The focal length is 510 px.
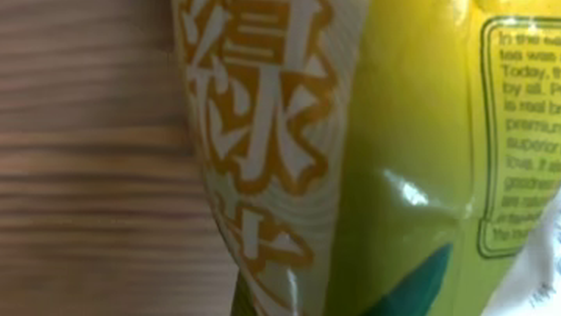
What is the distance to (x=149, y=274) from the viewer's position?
0.178 meters

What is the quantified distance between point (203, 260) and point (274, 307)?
117 mm

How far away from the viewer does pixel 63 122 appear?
0.167 metres

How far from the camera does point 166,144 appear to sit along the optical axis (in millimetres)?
170

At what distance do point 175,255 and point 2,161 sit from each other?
0.061 meters

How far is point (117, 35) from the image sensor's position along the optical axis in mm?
163

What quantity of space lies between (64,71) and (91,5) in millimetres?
22

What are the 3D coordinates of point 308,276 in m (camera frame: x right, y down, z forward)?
(0.004, 0.015, 0.063)

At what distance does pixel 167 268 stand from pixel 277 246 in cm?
12.1

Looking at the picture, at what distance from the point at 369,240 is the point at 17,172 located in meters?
0.144

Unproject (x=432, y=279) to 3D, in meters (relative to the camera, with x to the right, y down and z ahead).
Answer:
(0.019, 0.015, 0.060)

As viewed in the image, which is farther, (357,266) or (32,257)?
(32,257)

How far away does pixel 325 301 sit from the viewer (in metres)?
0.061

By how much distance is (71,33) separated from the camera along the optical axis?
16.3 centimetres

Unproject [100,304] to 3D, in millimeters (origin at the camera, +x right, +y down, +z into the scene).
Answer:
(-62, 51, 179)

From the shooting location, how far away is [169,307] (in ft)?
0.591

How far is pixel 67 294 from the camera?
17.8cm

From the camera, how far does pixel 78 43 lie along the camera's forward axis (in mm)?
163

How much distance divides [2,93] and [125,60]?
0.127 ft
